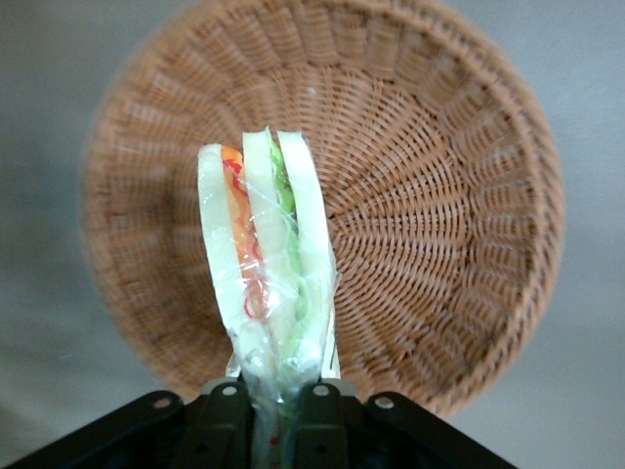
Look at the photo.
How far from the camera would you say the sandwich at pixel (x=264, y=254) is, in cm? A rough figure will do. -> The camera is 13 cm from the sandwich at pixel (x=264, y=254).
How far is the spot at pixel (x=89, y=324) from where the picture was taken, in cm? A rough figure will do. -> Roughly 33 cm.
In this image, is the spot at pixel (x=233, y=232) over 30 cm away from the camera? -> no
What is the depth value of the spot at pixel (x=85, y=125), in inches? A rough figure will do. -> I'd say 11 in.
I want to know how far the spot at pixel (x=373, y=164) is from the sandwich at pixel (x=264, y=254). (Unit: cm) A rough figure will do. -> 14 cm
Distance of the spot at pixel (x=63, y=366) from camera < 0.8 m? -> yes
